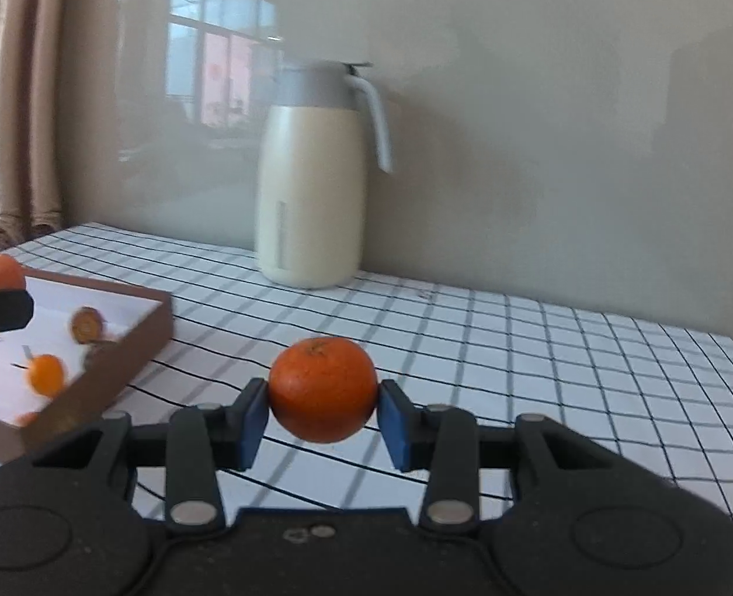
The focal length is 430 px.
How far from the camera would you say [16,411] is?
0.248 m

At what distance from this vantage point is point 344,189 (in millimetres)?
505

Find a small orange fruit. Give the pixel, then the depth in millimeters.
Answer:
(45, 374), 268 millimeters

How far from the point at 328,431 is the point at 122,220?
0.779 m

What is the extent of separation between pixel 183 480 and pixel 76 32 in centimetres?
98.5

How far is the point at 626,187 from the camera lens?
497 millimetres

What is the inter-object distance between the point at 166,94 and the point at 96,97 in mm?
195

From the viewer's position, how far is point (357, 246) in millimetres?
557

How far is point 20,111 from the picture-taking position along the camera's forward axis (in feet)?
1.990

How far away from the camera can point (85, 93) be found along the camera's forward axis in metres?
0.669

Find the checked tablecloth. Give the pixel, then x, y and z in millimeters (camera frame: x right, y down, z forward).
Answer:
(539,356), at (182, 61, 429)

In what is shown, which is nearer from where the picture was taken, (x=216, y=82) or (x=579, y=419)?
(x=579, y=419)

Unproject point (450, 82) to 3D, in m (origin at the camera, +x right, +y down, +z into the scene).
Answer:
(0.116, -0.281, 0.517)

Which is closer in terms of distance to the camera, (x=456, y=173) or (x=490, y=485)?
(x=490, y=485)

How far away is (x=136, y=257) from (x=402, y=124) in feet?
1.413

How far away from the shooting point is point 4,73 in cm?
54.1

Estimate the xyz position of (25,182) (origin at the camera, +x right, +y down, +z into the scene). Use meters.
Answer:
(-0.689, -0.235, 0.666)

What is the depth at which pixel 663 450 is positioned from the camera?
0.287 m

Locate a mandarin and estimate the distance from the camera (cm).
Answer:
(323, 388), 13.2 cm
